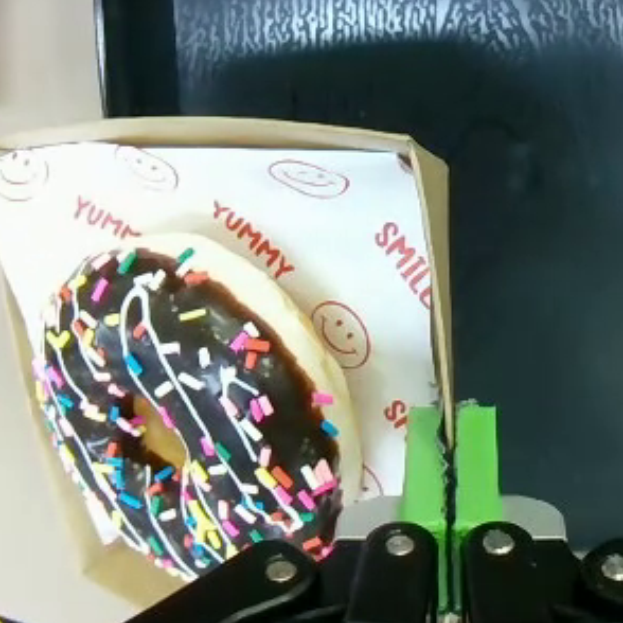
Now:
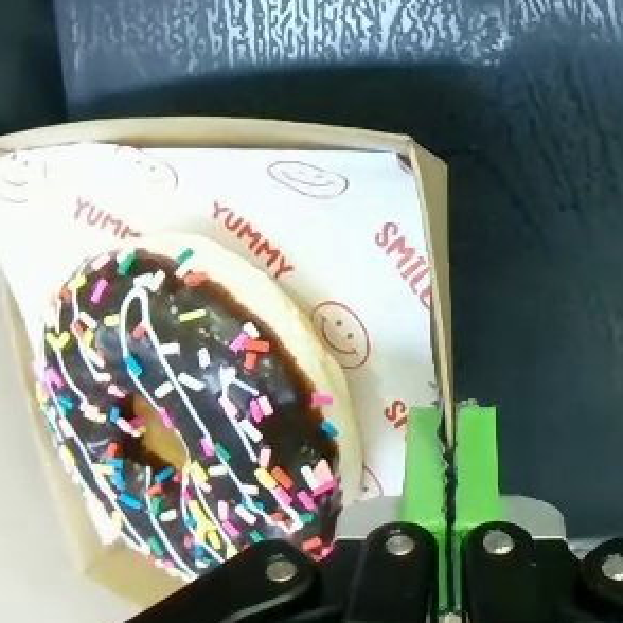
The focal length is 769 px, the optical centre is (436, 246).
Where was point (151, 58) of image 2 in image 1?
hidden
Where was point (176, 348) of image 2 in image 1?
moved
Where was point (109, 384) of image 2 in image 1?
moved
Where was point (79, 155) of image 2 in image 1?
moved
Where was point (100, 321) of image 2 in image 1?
moved
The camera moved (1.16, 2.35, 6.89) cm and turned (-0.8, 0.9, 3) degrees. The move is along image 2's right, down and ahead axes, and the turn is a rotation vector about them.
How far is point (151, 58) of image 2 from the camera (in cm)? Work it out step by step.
In image 1: hidden, so can't triangulate
Estimated depth ≈ 20.2 cm
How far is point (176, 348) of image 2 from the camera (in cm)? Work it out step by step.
In image 1: it moved, so can't triangulate
Estimated depth ≈ 17.4 cm
